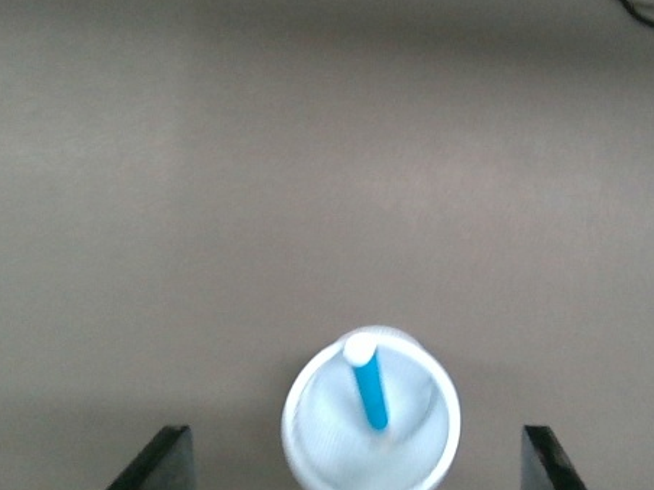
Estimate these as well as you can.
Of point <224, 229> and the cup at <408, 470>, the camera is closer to the cup at <408, 470>.
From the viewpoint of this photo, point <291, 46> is 0.402 m away.
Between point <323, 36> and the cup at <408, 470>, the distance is 0.294 m.
